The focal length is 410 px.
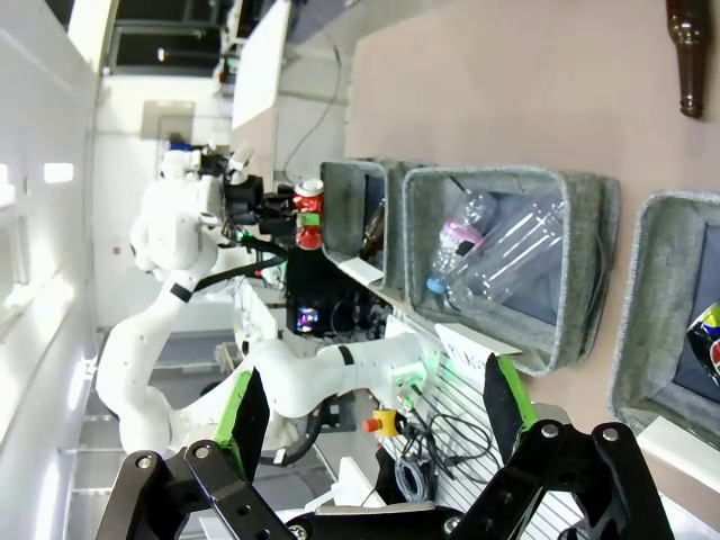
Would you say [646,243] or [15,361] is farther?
[15,361]

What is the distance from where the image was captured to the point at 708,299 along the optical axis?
11.63 inches

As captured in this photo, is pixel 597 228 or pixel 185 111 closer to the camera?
pixel 597 228

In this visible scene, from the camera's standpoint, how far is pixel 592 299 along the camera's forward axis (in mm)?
408

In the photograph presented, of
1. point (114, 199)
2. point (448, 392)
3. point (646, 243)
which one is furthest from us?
point (114, 199)

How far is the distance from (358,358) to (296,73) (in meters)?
1.836

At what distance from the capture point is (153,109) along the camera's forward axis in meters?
5.162

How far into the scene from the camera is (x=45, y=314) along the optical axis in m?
3.055

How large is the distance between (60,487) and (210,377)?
8.171ft

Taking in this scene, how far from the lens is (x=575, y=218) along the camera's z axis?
0.355m

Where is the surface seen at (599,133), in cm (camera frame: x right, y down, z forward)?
(28.0, -16.9, 40.6)

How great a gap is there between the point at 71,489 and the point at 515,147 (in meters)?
4.092

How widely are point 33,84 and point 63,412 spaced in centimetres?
309.5

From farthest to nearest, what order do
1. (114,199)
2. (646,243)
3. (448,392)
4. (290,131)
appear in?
1. (114,199)
2. (290,131)
3. (448,392)
4. (646,243)

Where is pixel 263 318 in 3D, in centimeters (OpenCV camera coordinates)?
(-51.0, 21.9, 213.0)

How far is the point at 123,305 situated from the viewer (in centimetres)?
549.5

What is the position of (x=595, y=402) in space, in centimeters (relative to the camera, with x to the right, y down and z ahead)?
(28.6, 15.1, 42.7)

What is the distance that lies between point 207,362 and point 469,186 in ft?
16.685

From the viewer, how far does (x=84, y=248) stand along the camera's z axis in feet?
15.335

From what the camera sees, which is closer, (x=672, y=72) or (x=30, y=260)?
(x=672, y=72)

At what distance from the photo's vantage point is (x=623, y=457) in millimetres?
84

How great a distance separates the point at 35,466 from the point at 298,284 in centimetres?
267.4

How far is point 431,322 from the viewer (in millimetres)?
587
